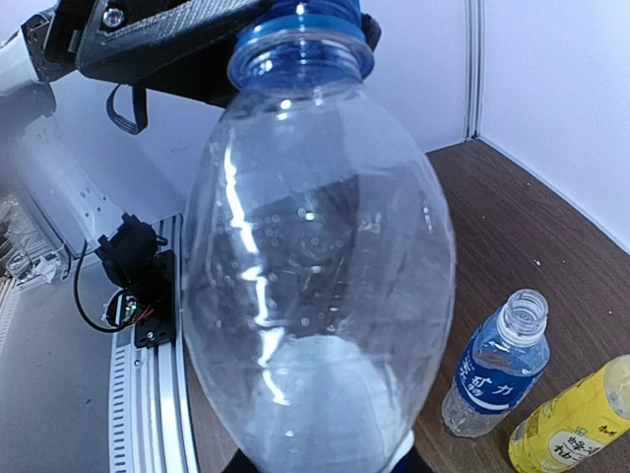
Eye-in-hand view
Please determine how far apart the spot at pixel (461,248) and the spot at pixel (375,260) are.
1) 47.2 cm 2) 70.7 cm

1)

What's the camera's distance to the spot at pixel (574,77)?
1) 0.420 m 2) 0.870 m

1)

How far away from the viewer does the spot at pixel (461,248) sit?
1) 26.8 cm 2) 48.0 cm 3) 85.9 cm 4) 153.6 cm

2)

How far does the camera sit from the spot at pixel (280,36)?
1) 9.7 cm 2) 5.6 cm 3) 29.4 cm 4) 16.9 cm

2)

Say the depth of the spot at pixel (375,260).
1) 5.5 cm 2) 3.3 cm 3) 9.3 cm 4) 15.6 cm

1)

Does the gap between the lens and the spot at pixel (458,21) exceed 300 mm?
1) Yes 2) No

1)

